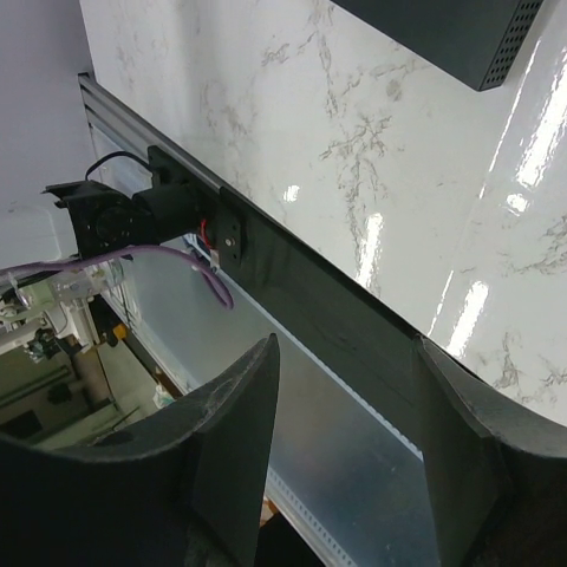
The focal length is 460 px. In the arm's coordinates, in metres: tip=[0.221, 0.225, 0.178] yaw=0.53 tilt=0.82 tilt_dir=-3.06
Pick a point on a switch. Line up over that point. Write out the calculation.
Switch: at (458, 36)
Going straight down, the gripper lands at: (561, 206)
Offset right in the picture ≈ -0.058 m
Offset up in the picture ≈ 0.083 m
Picture right, in the arm's axes = (cos(yaw), sin(yaw)) = (cos(0.53), sin(0.53)) = (0.863, 0.506)
Picture up, in the arm's axes = (-sin(yaw), cos(yaw)) = (-0.506, 0.863)
Move = offset right × picture right + offset up × picture up = -0.058 × (0.863, 0.506) + 0.083 × (-0.506, 0.863) = (-0.092, 0.042) m
Target = tip + move = (0.221, 0.225) + (-0.092, 0.042) = (0.129, 0.267) m
Length of the move = √((-0.092)² + 0.042²) = 0.101 m
Lined up before the move (within 0.02 m)? 0.101 ≥ 0.02, so no
